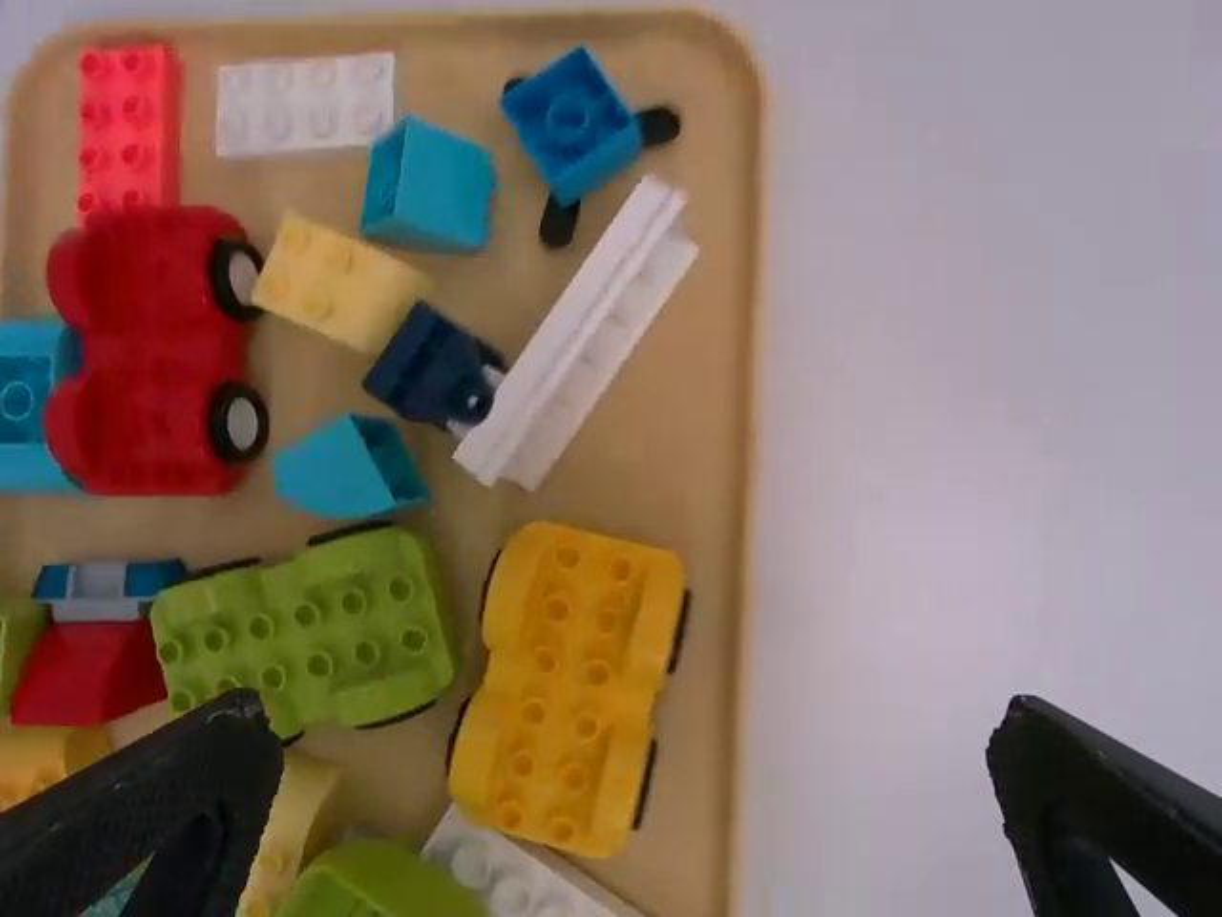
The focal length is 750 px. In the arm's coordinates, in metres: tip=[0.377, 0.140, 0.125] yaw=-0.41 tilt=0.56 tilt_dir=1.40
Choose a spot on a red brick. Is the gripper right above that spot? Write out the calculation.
Red brick: pixel (126, 125)
Going straight down, the gripper lands at: (694, 618)
Gap right in the picture ≈ -0.197 m
Gap up in the picture ≈ 0.169 m
Picture right, in the arm's axes = (cos(yaw), sin(yaw)) = (cos(-0.41), sin(-0.41)) = (0.917, -0.399)
Picture up, in the arm's axes = (-sin(yaw), cos(yaw)) = (0.399, 0.917)
Move = gap right · picture right + gap up · picture up = -0.197 · (0.917, -0.399) + 0.169 · (0.399, 0.917) = (-0.113, 0.234) m
New position = tip + move = (0.377, 0.140) + (-0.113, 0.234) = (0.264, 0.374) m
Distance to move = √((-0.113)² + 0.234²) = 0.260 m
Lined up (within 0.02 m)? 0.260 ≥ 0.02, so no
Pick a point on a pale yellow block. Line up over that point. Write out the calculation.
Pale yellow block: pixel (340, 285)
Going straight down, the gripper lands at: (694, 618)
Gap right in the picture ≈ -0.111 m
Gap up in the picture ≈ 0.104 m
Picture right, in the arm's axes = (cos(yaw), sin(yaw)) = (cos(-0.41), sin(-0.41)) = (0.917, -0.399)
Picture up, in the arm's axes = (-sin(yaw), cos(yaw)) = (0.399, 0.917)
Move = gap right · picture right + gap up · picture up = -0.111 · (0.917, -0.399) + 0.104 · (0.399, 0.917) = (-0.060, 0.140) m
New position = tip + move = (0.377, 0.140) + (-0.060, 0.140) = (0.317, 0.280) m
Distance to move = √((-0.060)² + 0.140²) = 0.152 m
Lined up before the move (within 0.02 m)? 0.152 ≥ 0.02, so no
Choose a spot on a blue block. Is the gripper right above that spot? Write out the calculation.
Blue block: pixel (575, 119)
Going straight down, the gripper lands at: (694, 618)
Gap right in the picture ≈ -0.034 m
Gap up in the picture ≈ 0.151 m
Picture right, in the arm's axes = (cos(yaw), sin(yaw)) = (cos(-0.41), sin(-0.41)) = (0.917, -0.399)
Picture up, in the arm's axes = (-sin(yaw), cos(yaw)) = (0.399, 0.917)
Move = gap right · picture right + gap up · picture up = -0.034 · (0.917, -0.399) + 0.151 · (0.399, 0.917) = (0.029, 0.152) m
New position = tip + move = (0.377, 0.140) + (0.029, 0.152) = (0.406, 0.292) m
Distance to move = √(0.029² + 0.152²) = 0.155 m
Lined up (within 0.02 m)? 0.155 ≥ 0.02, so no
